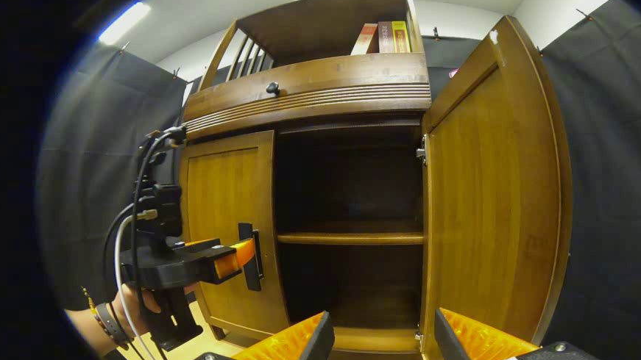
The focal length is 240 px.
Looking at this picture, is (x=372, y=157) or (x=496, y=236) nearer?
(x=496, y=236)

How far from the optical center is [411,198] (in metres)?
0.72

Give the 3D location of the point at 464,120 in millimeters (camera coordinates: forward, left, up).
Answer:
(190, -135, 71)

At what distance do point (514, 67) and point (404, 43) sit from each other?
1.863 feet

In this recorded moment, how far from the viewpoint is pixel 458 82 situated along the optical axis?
0.617ft

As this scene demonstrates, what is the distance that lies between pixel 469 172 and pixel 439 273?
0.582 ft

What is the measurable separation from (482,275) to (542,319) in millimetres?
83

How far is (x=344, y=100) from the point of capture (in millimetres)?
394

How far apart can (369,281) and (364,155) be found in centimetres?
50.6

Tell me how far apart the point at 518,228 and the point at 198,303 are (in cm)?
71.8

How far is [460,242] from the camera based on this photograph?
20.1 centimetres

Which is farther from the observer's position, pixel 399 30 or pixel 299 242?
pixel 399 30

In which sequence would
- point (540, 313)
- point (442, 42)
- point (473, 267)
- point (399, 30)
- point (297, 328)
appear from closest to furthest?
point (540, 313) < point (297, 328) < point (473, 267) < point (399, 30) < point (442, 42)

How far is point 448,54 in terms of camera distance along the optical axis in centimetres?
83.7

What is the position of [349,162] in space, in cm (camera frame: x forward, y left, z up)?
(79.9, -9.9, 7.1)

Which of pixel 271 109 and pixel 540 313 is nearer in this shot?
pixel 540 313

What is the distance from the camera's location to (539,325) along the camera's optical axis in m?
0.06

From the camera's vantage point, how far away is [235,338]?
54.9 cm

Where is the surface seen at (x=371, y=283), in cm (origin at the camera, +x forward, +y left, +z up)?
(74.9, -16.8, -41.8)

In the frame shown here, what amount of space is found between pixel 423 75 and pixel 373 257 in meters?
0.66

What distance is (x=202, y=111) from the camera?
50.9 cm

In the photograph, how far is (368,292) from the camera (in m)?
0.71

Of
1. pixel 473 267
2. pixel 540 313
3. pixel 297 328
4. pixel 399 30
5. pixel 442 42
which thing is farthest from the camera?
pixel 442 42
